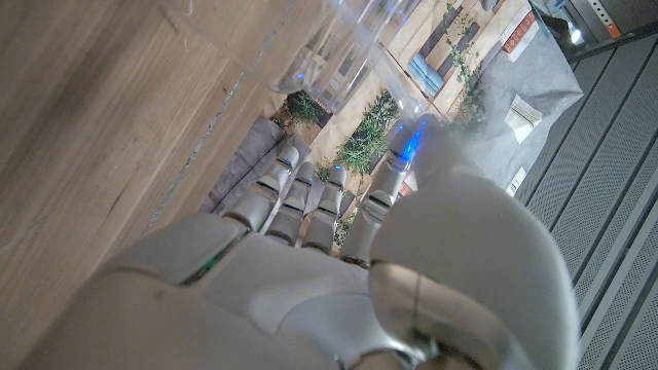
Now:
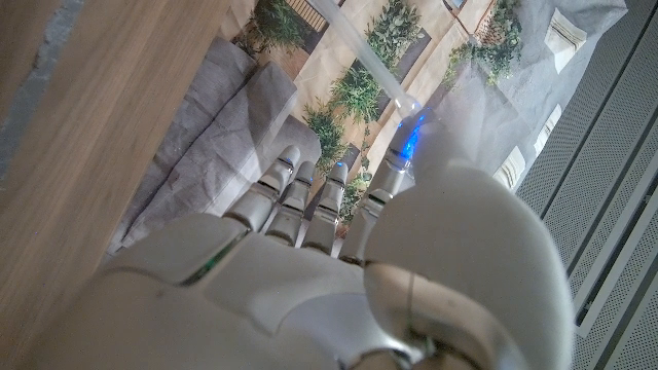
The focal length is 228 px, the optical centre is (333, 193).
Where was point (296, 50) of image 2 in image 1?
[313, 126]
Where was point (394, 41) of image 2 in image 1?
[384, 119]
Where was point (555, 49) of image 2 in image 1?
[514, 126]
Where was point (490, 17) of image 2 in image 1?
[460, 102]
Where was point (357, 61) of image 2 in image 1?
[356, 132]
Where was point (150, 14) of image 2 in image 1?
[231, 122]
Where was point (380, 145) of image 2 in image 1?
hidden
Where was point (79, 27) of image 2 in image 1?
[205, 141]
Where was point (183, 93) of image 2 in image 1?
[234, 151]
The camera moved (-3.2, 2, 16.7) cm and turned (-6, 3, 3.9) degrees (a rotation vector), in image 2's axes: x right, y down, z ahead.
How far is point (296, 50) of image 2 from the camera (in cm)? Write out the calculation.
Match in image 1: (313, 126)
Lens distortion: small, but non-square pixels can throw off triangulation
Depth: about 43.5 cm
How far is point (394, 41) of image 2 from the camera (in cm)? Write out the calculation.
Match in image 1: (384, 119)
Lens distortion: small, but non-square pixels can throw off triangulation
Depth: about 49.5 cm
